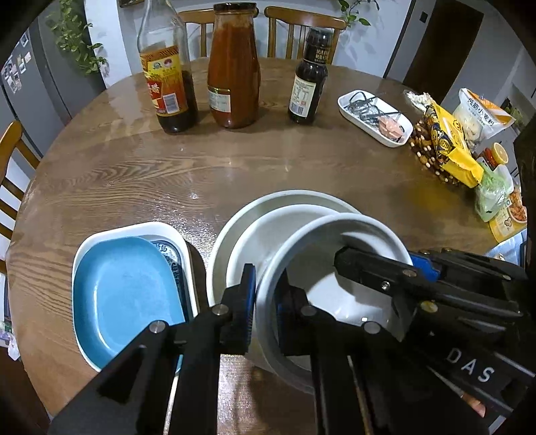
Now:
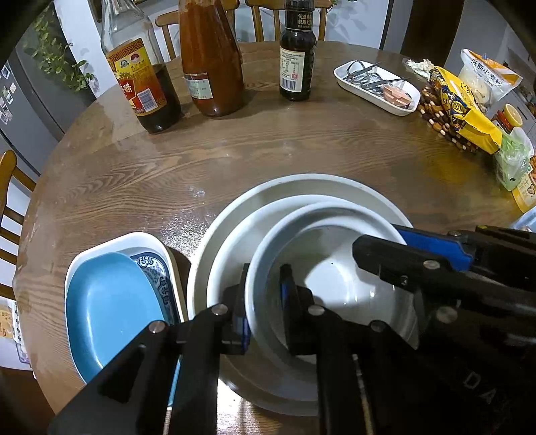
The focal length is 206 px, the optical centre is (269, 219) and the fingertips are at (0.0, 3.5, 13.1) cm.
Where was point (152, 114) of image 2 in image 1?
[173, 116]
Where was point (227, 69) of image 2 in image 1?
[248, 89]
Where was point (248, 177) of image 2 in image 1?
[254, 188]
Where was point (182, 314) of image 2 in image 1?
[194, 300]
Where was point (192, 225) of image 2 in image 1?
[203, 222]
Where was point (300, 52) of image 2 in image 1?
[312, 83]
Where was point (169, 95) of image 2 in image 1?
[190, 101]
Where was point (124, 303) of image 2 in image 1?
[137, 284]
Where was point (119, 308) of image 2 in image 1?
[129, 288]
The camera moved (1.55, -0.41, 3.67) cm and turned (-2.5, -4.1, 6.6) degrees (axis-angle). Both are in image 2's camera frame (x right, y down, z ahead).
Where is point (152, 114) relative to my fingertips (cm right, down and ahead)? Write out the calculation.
In image 1: (173, 116)
Lens distortion: too large to triangulate
Depth ≈ 20.8 cm
Right of the camera ≈ -14.9 cm
Down from the camera ≈ -13.5 cm
From the fingertips = (right, down, depth) − fingertips = (-14.9, -13.5, 20.8) − (0.0, 3.5, 13.1) = (-14.9, -17.0, 7.7) cm
Between the fingers? no
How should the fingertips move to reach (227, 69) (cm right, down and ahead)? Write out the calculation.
In image 1: (248, 89)
Lens distortion: too large to triangulate
Depth ≈ 18.3 cm
Right of the camera ≈ -4.6 cm
Down from the camera ≈ -16.9 cm
From the fingertips = (right, down, depth) − fingertips = (-4.6, -16.9, 18.3) − (0.0, 3.5, 13.1) = (-4.6, -20.4, 5.2) cm
Between the fingers? no
